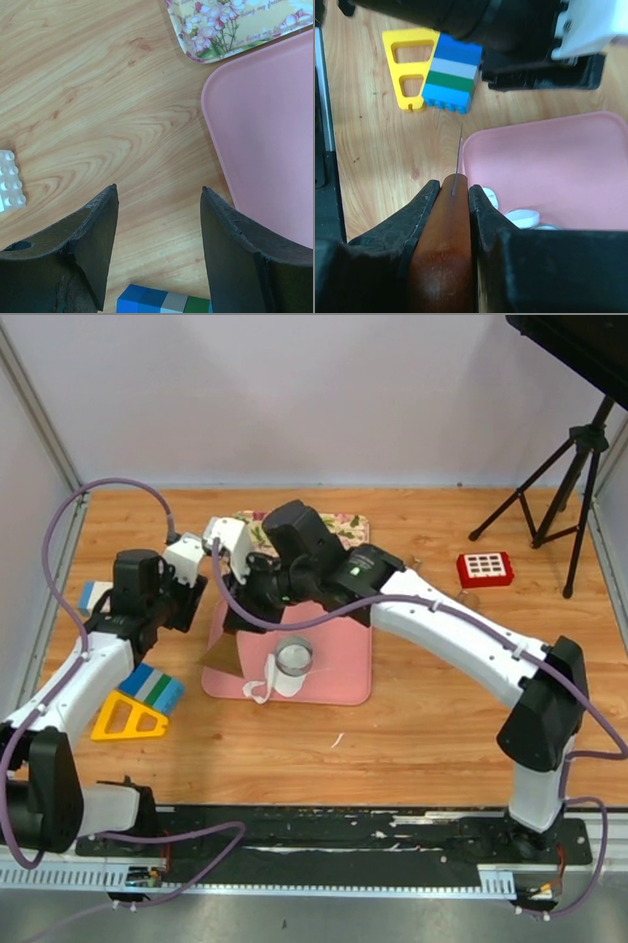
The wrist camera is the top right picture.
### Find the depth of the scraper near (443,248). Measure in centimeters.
The scraper near (443,248) sits about 8.2cm away.

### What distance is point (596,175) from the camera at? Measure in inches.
I'd estimate 14.5in.

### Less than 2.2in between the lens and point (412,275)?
No

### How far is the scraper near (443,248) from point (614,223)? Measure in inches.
It's about 13.3in.

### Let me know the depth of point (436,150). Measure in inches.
I'd say 15.6in.

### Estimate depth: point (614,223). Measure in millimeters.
That's 357mm.

